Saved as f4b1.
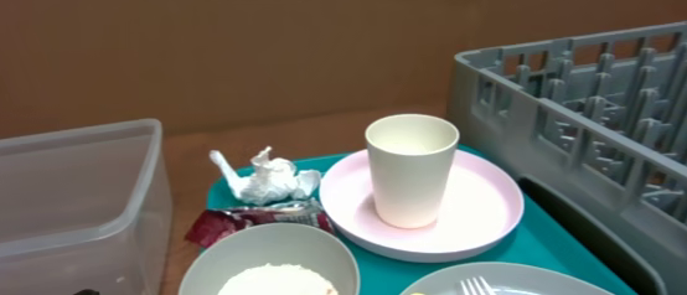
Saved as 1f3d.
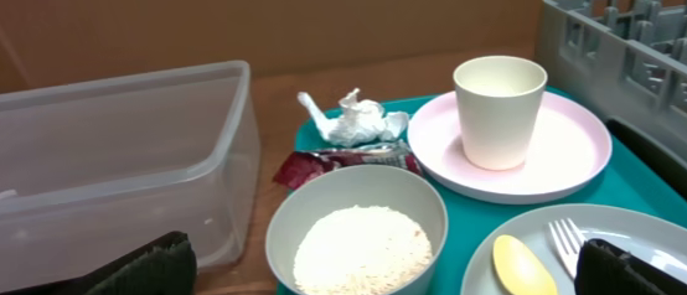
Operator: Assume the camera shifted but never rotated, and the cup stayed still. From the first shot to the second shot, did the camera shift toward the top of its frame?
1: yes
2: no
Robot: 2
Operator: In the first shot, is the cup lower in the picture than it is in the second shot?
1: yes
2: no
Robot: 1
